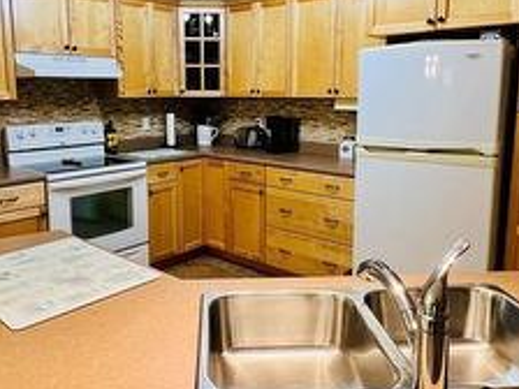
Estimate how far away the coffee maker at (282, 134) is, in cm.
397.1
